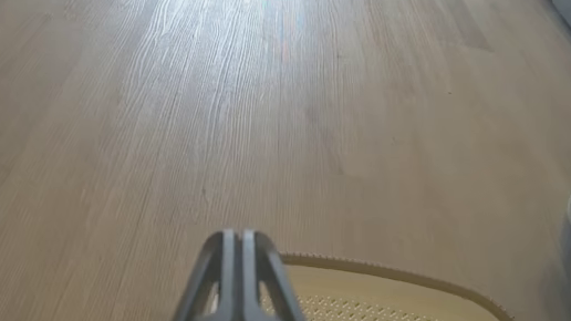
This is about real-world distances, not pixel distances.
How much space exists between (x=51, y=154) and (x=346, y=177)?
0.436 metres

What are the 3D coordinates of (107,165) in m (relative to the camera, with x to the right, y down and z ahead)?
(-0.249, 0.007, 0.746)

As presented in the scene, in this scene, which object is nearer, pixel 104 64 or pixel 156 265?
pixel 156 265

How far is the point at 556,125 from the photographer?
3.764 feet

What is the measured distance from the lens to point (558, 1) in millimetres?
1566

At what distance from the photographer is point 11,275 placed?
1.911ft

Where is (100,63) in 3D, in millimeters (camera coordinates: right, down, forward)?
(-321, -167, 927)

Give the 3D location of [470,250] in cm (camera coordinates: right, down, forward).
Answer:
(26.5, 13.1, 79.4)

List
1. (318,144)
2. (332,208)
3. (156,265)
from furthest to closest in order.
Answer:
(318,144), (332,208), (156,265)

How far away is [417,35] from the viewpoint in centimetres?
131.0

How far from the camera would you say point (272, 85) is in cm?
100.4

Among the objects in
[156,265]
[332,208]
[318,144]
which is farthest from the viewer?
[318,144]

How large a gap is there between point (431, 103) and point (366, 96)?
136mm

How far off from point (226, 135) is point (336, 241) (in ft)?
0.826

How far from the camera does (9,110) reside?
78.6 centimetres

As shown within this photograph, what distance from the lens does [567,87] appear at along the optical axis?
50.71 inches

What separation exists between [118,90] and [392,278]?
572mm

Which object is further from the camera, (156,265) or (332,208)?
(332,208)

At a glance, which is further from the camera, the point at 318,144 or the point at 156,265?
the point at 318,144

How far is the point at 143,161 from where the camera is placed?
77.0cm

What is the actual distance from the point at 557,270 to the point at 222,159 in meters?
0.517

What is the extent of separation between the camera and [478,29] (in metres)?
1.423

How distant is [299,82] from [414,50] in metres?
0.356
